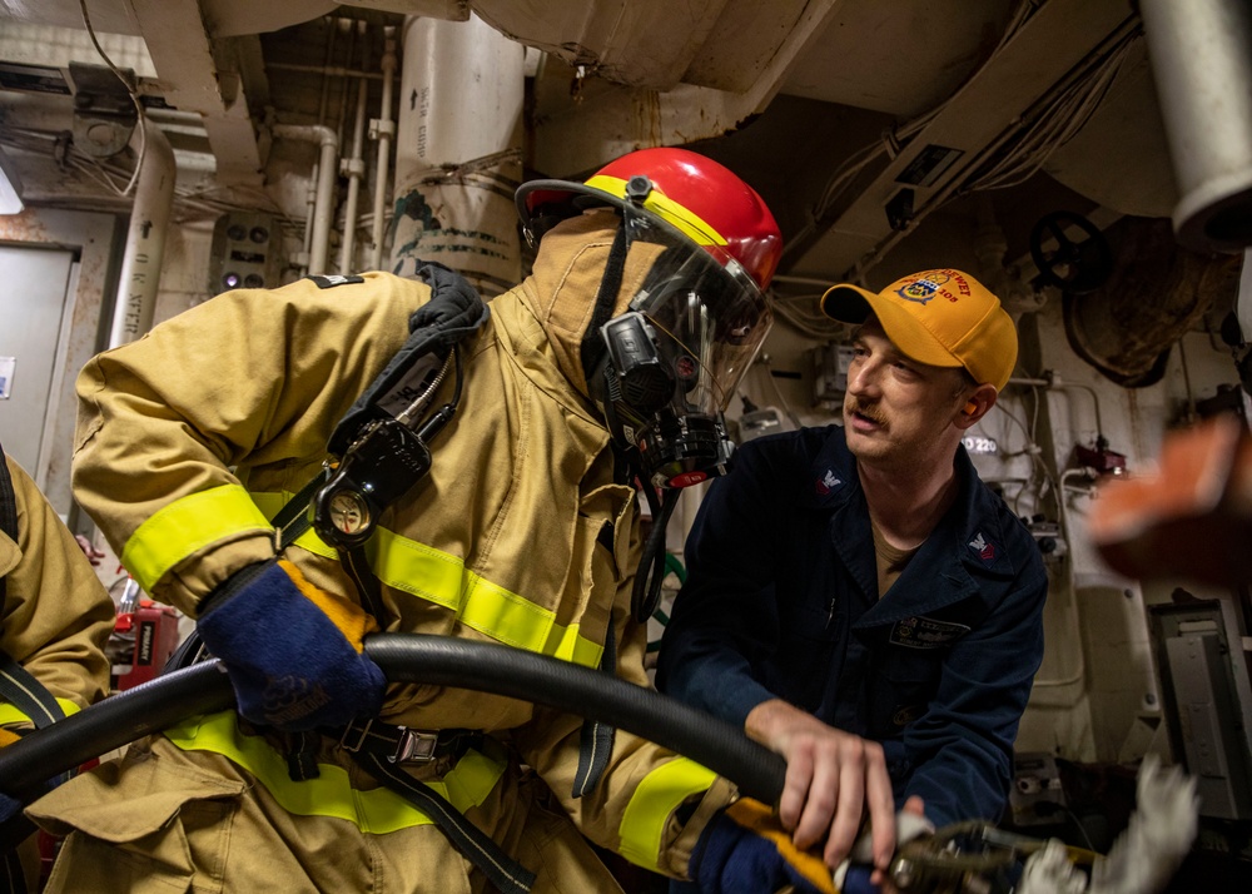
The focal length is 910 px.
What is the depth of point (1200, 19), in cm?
56.5
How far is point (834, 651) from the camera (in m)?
1.312
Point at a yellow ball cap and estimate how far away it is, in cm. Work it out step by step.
Pixel: (937, 322)
Edge pixels: (829, 289), (1017, 347)
Size in the image = √((1017 − 829)² + (347 − 289)²) = 197 px
Real size ≈ 28.8 cm
Depth = focal length × real size / size in the image = 910 × 28.8 / 197 = 133.0 cm
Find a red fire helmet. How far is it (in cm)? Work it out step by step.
Pixel: (671, 202)
Edge pixels: (523, 184), (776, 224)
Size in the image = √((776 − 523)² + (224 − 184)²) = 256 px
Real size ≈ 31.9 cm
Depth = focal length × real size / size in the image = 910 × 31.9 / 256 = 113.4 cm
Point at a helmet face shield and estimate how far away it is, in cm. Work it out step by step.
Pixel: (697, 314)
Edge pixels: (632, 209), (728, 405)
Size in the image = √((728 − 632)² + (405 − 209)²) = 218 px
Real size ≈ 25.4 cm
Depth = focal length × real size / size in the image = 910 × 25.4 / 218 = 106.0 cm
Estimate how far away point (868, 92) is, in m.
1.835
